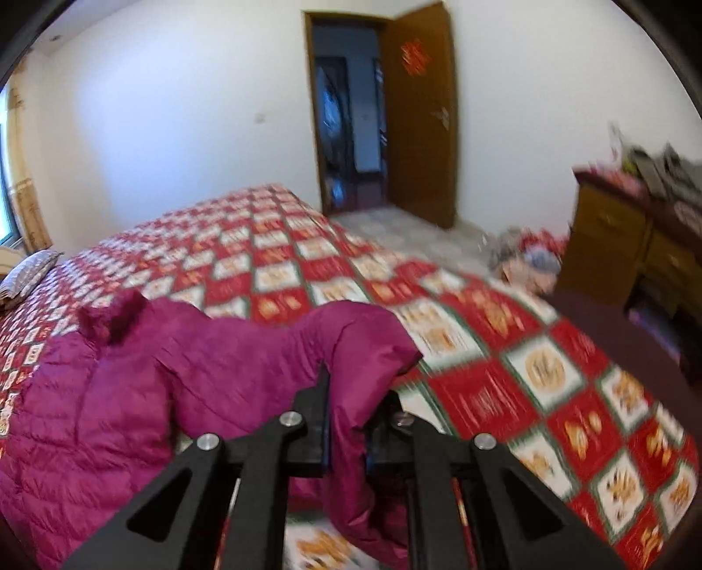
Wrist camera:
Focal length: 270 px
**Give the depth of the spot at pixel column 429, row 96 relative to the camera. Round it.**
1.56 m

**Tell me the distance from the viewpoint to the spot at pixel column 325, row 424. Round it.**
0.08 m

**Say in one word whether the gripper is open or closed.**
Closed

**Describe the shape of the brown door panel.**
Tall, flat rectangle

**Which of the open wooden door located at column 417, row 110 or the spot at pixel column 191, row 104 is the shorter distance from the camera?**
the spot at pixel column 191, row 104

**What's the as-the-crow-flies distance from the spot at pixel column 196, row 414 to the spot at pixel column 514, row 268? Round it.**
1.35 m

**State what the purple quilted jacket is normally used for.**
It is worn to keep a person warm in cold weather.

